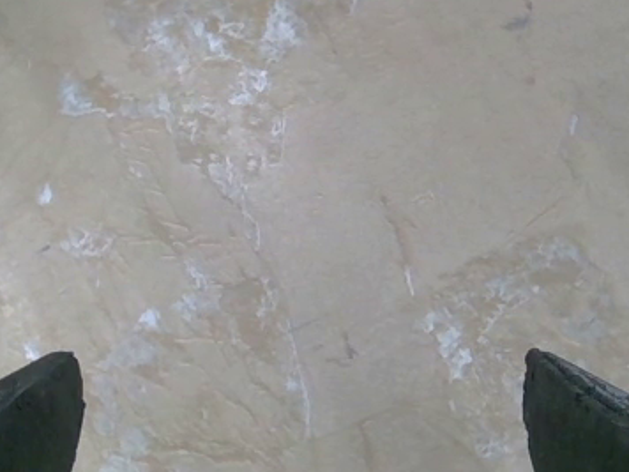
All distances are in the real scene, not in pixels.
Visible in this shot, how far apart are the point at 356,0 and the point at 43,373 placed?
274mm

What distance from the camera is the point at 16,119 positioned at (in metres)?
0.358

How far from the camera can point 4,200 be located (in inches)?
13.75

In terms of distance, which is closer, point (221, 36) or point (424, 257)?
point (424, 257)

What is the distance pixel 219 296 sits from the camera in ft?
1.083

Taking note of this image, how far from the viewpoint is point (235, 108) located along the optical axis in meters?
0.350

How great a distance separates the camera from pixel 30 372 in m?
0.127

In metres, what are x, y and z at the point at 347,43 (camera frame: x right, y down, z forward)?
(0.015, -0.088, 0.352)

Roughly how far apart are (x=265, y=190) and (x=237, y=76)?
56mm

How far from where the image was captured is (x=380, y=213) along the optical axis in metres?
0.333

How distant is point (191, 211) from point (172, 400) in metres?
0.082

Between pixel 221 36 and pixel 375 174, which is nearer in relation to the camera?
pixel 375 174

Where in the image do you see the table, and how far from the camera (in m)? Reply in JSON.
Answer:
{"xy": [290, 246], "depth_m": 0.333}

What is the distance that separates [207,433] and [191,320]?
48 mm

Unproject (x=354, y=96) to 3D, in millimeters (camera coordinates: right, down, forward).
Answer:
(18, -63, 346)

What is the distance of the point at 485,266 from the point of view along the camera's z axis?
32.4 cm

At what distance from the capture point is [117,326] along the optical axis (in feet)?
1.087

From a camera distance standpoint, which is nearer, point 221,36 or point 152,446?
point 152,446
